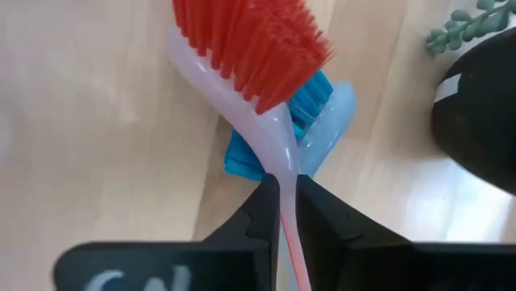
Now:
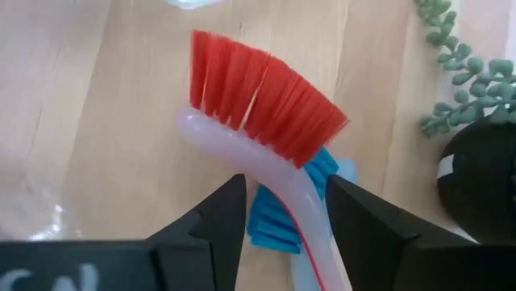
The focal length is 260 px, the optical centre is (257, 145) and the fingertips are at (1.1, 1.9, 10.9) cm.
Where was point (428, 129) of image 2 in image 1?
[435, 46]
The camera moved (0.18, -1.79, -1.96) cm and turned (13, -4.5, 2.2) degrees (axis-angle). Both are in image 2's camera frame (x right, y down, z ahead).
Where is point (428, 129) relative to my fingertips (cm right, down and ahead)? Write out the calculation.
Match in image 1: (435, 46)
Lens distortion: small
Corrected for the turn = (435, 46) rotated by (-13, 4.5, -2.2) degrees = (451, 99)
Disparity in y = 99 − 129 = -30 px
Pixels from centre = 99 − 145 = -46 px
Depth = (focal length × move down − pixels from centre × move ahead) / disparity = (260 × (-1.79) − (-46) × (-1.96)) / (-30) = (-465.4 − 90.16) / (-30) = -555.56 / (-30) = 18.5 cm
Right of the camera = (x − centre x) × depth / focal length = (428 − 257) × 18.5 / 260 = 12.2 cm
Down from the camera = (y − centre y) × depth / focal length = (129 − 145) × 18.5 / 260 = -1.1 cm
From the fingertips = (right, down, depth) − fingertips = (12.2, -1.1, 18.5) − (1.1, 1.9, 10.9) = (11.1, -3.0, 7.6) cm
Between the fingers? no
